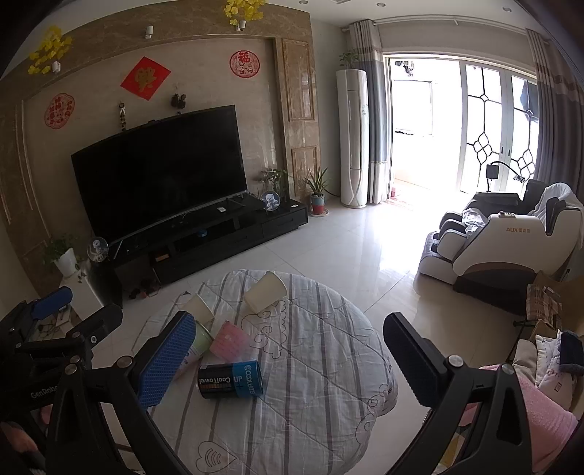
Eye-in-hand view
* **depth of pixel (111, 339):** 1.2 meters
* **pixel (383, 88) range from camera:** 2.0 meters
* **pixel (463, 130) distance from viewpoint:** 1.6 meters
* **estimated depth of pixel (285, 342):** 0.4 meters
* **dist pixel (285, 342) to pixel (357, 245):** 1.7 meters
